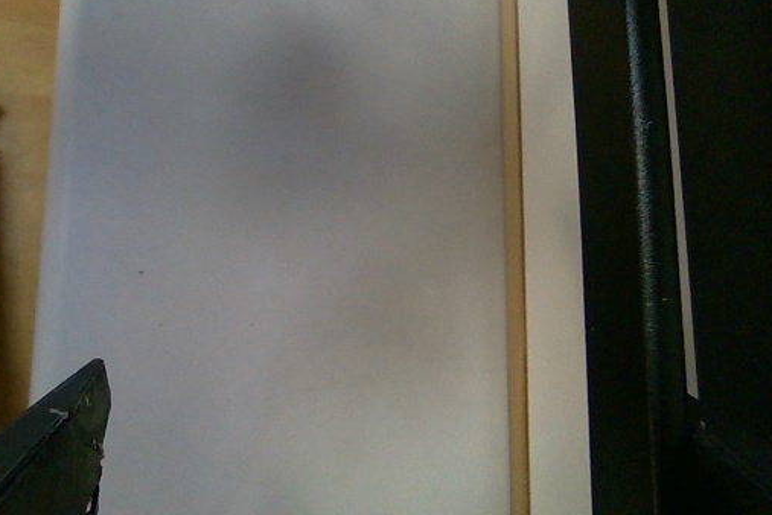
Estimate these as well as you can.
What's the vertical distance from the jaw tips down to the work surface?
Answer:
141 mm
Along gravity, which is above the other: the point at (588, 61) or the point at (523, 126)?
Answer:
The point at (588, 61)
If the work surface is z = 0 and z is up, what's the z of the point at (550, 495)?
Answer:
28 mm
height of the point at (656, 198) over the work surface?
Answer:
170 mm
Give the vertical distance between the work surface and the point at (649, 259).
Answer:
169 mm
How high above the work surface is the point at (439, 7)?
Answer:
0 mm
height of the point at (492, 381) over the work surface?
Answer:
0 mm
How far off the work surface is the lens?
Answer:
239 mm
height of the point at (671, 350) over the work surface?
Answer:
169 mm
